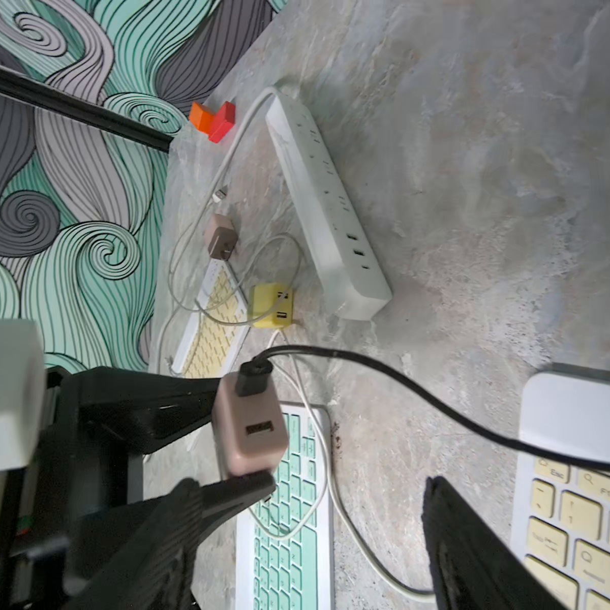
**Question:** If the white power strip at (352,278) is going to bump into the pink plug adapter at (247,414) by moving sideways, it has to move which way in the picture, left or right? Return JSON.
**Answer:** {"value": "left"}

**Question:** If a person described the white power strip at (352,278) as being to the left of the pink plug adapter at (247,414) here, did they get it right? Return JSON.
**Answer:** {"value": "no"}

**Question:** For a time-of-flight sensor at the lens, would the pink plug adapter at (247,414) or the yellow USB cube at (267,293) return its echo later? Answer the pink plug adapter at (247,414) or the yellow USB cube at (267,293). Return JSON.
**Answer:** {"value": "the yellow USB cube"}

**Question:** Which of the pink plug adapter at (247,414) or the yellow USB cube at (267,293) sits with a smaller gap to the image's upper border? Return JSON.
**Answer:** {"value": "the yellow USB cube"}

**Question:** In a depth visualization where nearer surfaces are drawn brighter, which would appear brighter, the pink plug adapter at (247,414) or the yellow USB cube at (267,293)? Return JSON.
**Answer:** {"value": "the pink plug adapter"}

